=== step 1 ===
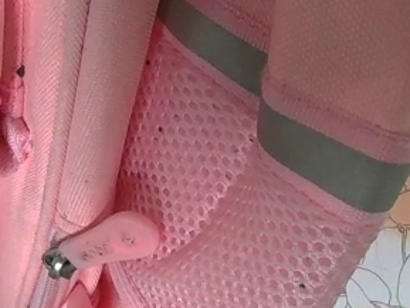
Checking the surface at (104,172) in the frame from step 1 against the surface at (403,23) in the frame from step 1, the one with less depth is the surface at (403,23) in the frame from step 1.
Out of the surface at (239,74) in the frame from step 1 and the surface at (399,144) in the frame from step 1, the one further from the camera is the surface at (239,74) in the frame from step 1.
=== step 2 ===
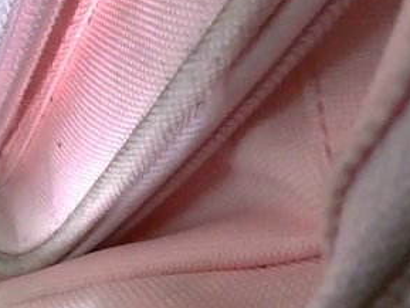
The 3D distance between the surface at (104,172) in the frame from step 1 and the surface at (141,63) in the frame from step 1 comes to 2.8 cm.
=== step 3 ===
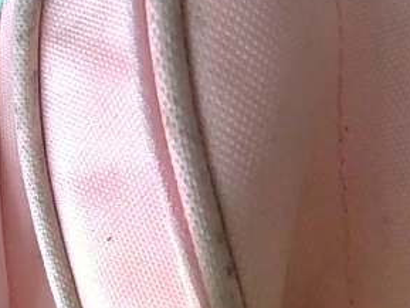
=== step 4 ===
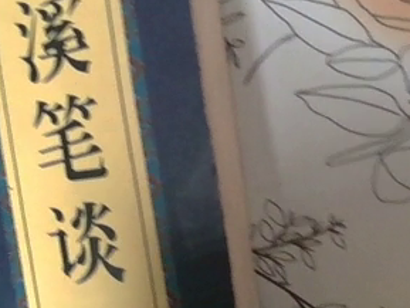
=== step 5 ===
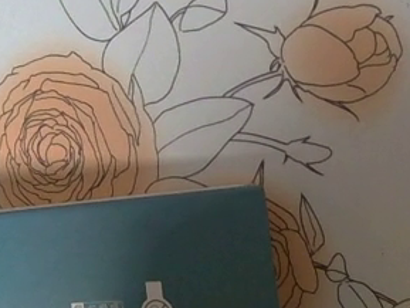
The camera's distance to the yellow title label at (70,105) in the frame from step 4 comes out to 9.9 cm.
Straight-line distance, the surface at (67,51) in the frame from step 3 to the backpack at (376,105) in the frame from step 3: 5.2 cm.
